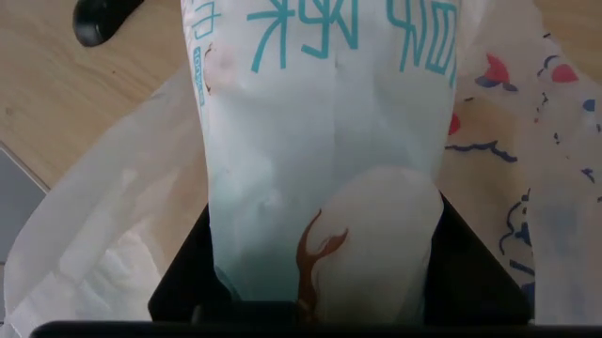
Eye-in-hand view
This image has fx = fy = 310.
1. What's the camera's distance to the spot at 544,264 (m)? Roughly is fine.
0.14 meters
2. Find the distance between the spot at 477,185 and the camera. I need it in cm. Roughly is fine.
16 centimeters
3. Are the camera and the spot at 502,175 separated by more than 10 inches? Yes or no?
no
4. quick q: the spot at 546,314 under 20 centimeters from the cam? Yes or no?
yes
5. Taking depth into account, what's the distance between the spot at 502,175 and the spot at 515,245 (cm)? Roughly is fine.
4 centimeters
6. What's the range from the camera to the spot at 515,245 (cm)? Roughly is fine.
15 centimeters
